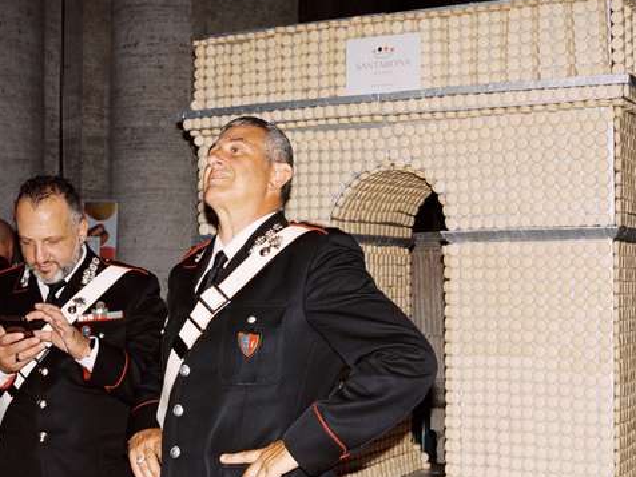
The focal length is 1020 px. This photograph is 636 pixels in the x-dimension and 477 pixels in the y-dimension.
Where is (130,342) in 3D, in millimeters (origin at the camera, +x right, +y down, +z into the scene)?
(-641, 356, 3471)

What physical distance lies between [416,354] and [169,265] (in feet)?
23.1

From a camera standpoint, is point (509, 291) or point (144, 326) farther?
point (509, 291)

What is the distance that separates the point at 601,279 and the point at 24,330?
4.12 meters

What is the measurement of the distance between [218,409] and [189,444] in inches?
4.7

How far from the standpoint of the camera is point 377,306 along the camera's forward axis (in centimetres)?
249

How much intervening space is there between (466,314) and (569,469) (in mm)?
1167

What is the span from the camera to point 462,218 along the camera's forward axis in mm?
6805

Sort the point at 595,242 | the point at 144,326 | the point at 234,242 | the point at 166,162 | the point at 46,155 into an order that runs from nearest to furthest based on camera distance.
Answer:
1. the point at 234,242
2. the point at 144,326
3. the point at 595,242
4. the point at 166,162
5. the point at 46,155

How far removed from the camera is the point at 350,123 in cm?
721

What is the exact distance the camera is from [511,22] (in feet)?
21.7

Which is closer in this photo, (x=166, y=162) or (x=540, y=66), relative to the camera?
(x=540, y=66)

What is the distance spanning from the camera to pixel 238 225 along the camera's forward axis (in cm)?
281

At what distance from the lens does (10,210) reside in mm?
9386

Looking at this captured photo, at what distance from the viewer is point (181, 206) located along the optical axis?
365 inches

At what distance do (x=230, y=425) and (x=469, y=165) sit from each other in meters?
4.49

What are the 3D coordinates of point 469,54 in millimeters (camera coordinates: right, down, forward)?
(994, -1209, 6740)

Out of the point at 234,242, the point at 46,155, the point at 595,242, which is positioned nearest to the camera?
the point at 234,242

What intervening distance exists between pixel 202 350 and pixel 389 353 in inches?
20.7

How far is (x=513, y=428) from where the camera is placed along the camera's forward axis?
6.58 m

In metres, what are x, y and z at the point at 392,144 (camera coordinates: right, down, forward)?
(0.51, -0.65, 7.08)

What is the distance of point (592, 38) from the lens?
634cm
